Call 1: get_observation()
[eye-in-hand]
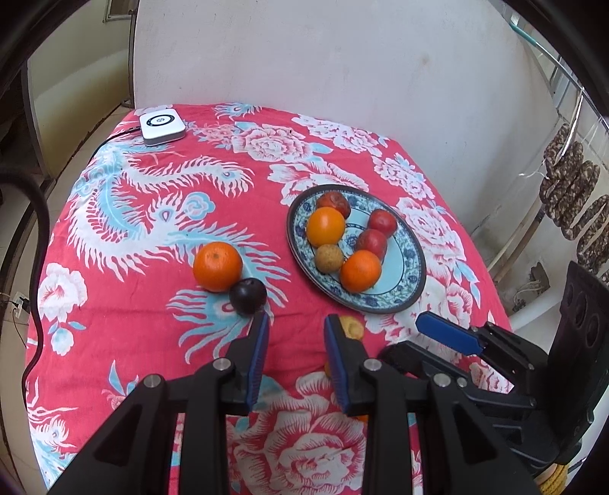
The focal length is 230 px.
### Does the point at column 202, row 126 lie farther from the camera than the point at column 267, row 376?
Yep

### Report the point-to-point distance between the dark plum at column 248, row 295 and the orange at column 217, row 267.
1 inch

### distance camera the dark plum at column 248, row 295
6 inches

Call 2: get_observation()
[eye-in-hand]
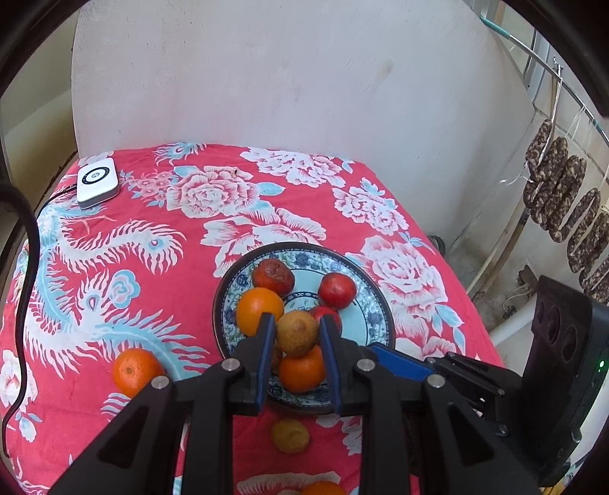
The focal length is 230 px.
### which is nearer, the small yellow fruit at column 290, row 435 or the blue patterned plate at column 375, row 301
The small yellow fruit

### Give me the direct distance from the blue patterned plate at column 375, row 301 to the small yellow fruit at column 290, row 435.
5 inches

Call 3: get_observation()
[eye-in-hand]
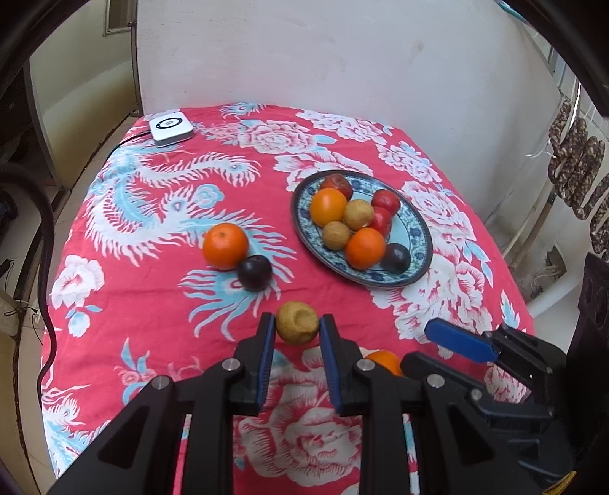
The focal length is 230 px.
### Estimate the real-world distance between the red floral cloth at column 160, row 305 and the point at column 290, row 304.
4 inches

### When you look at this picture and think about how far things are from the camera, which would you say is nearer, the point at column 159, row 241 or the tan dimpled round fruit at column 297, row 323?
The tan dimpled round fruit at column 297, row 323

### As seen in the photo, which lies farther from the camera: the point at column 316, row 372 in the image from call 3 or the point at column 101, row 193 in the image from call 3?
The point at column 101, row 193 in the image from call 3

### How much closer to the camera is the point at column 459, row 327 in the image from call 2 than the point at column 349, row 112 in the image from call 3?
7 inches

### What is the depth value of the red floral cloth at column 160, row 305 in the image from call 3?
6 inches

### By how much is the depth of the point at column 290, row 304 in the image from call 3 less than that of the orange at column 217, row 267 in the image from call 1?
1 inch

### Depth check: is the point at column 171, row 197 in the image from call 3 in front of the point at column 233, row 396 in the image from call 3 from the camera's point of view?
Nope

